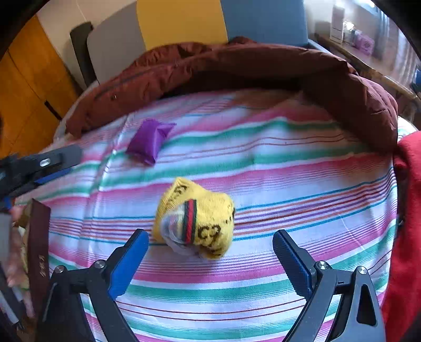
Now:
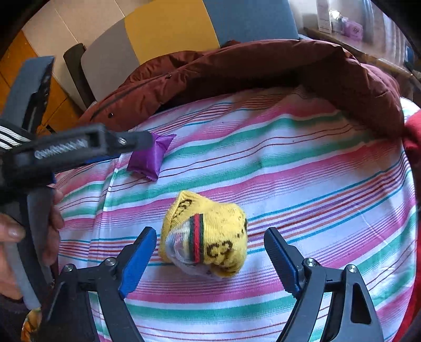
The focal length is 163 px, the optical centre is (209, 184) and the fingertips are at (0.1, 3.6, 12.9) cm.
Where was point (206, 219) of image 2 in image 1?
[199, 205]
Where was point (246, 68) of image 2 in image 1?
[252, 68]
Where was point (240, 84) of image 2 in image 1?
[243, 82]
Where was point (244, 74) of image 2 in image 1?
[248, 73]
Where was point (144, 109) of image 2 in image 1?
[147, 95]
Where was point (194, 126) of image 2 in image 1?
[195, 118]
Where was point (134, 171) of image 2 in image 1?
[132, 154]
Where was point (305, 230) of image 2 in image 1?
[287, 225]
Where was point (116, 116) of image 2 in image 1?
[118, 100]
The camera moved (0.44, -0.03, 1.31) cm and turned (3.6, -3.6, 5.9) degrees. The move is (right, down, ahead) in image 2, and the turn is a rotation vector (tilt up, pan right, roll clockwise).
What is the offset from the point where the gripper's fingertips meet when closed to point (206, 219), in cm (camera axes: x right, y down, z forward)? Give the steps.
Match in image 1: (199, 205)
Lens distortion: small
Without the rotation = (199, 205) rotated by (-3.6, 3.6, -5.9) degrees = (212, 216)
Shift in x = 212 - 206 = 6 px, too small to triangulate
Depth: about 10.0 cm
Right of the camera = (x - centre x) * depth / focal length = (206 - 209) * 10.0 / 163 = -0.2 cm
Down from the camera = (y - centre y) * depth / focal length = (219 - 184) * 10.0 / 163 = 2.1 cm
Offset = (right, down, depth) - fingertips = (-0.2, 2.1, 10.0) - (0.1, 3.6, 12.9) = (-0.3, -1.5, -2.9) cm
Between the fingers? no
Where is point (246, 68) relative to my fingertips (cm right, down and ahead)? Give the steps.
Match in image 1: (252, 68)
Lens distortion: too large to triangulate
Depth: about 18.1 cm
Right of the camera: about 5.2 cm
Down from the camera: about -16.4 cm
Offset = (right, down, depth) - fingertips = (5.2, -16.4, 18.1) - (0.1, 3.6, 12.9) = (5.1, -20.0, 5.2) cm
Between the fingers? no
